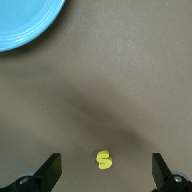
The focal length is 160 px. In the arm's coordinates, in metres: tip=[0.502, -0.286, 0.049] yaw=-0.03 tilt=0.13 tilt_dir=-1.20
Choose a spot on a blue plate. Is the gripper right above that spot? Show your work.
Blue plate: at (15, 24)
Spot straight below the gripper: (107, 133)
Gap right in the image ≈ -0.104 m
Gap up in the image ≈ 0.144 m
Image right, in the arm's axes = (cos(yaw), sin(yaw)) = (cos(-0.03), sin(-0.03)) = (1.000, -0.030)
Image up, in the arm's axes = (-sin(yaw), cos(yaw)) = (0.030, 1.000)
Move = gap right × image right + gap up × image up = -0.104 × (1.000, -0.030) + 0.144 × (0.030, 1.000) = (-0.100, 0.147) m
New position = tip + move = (0.502, -0.286) + (-0.100, 0.147) = (0.402, -0.139) m
Length of the move = √((-0.100)² + 0.147²) = 0.178 m
Lined up (within 0.02 m)? 0.178 ≥ 0.02, so no
